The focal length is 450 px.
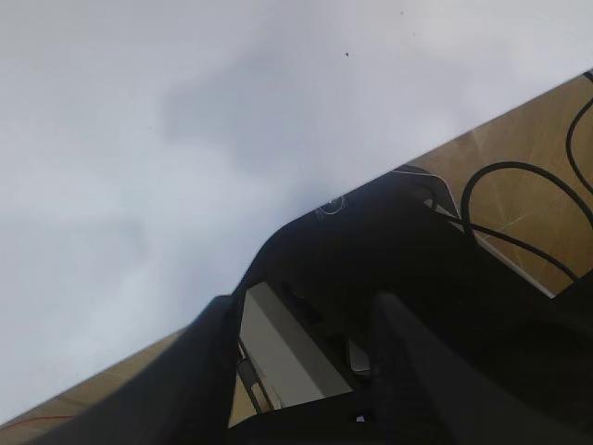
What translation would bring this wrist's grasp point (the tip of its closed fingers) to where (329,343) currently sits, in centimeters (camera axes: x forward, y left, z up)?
(43.0, -3.7, -13.1)

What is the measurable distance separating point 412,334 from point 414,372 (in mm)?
14

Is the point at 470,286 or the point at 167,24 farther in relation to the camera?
the point at 470,286

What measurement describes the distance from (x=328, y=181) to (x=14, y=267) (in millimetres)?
157

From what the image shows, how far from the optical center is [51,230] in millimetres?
216

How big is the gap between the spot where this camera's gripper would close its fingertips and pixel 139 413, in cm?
5.7

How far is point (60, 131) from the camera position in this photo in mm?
217

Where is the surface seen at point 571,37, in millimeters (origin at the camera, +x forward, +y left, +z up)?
(280, -167, 104)

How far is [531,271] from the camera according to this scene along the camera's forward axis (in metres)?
1.096

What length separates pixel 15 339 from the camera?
0.213 m

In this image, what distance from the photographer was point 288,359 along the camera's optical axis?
0.560m

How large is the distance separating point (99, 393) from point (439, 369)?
883mm

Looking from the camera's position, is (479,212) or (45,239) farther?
(479,212)

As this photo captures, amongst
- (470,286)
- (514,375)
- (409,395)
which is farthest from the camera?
(470,286)

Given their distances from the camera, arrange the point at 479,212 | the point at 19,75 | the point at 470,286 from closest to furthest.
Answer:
the point at 19,75, the point at 470,286, the point at 479,212

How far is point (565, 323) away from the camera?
1.290 ft

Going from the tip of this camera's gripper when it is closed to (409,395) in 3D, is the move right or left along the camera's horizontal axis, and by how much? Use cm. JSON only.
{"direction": "right", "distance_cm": 1.8}

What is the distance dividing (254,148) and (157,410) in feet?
0.582

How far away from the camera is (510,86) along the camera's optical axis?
27.0 cm

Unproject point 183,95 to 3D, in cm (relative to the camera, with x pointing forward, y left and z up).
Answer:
(22.9, 5.7, 5.7)

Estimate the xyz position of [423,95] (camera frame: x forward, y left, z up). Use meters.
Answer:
(0.257, -0.071, 0.063)

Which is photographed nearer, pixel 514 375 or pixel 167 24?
pixel 167 24

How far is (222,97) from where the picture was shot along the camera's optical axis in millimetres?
233

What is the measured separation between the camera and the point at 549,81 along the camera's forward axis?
0.907 ft

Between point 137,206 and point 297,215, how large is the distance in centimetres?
8.0

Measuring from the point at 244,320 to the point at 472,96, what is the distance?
55.5 cm

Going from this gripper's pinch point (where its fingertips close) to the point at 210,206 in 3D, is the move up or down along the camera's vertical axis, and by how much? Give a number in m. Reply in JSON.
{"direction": "up", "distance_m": 0.033}
